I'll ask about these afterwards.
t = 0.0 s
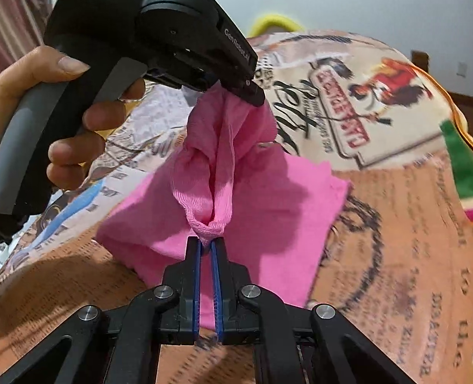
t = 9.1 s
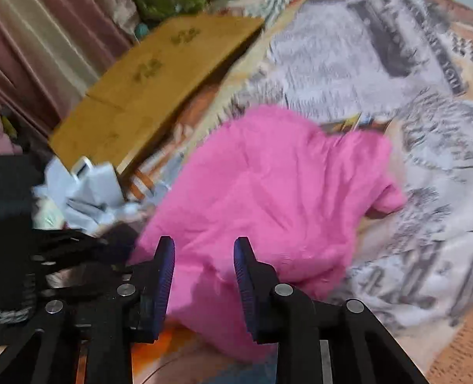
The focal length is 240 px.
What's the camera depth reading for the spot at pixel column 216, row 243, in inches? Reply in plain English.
The camera is 7.0 inches from the spot at pixel column 216, row 243.
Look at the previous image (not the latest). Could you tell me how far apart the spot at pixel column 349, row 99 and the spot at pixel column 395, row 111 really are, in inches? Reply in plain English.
Estimated: 4.0 inches.
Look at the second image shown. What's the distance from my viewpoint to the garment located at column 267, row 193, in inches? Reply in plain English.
The garment located at column 267, row 193 sits about 7.4 inches away.
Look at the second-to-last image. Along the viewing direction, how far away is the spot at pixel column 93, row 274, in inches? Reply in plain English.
The depth is 7.2 inches.
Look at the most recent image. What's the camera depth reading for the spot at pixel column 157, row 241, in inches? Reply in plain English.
The camera is 7.2 inches from the spot at pixel column 157, row 241.
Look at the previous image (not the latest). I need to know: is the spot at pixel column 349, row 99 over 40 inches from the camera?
No
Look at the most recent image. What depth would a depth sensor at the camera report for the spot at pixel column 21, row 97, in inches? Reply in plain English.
Looks like 33.8 inches.
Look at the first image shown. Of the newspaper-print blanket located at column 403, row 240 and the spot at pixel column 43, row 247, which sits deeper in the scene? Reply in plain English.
The spot at pixel column 43, row 247 sits farther back.
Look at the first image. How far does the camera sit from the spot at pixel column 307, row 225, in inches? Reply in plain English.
I'd estimate 9.3 inches.
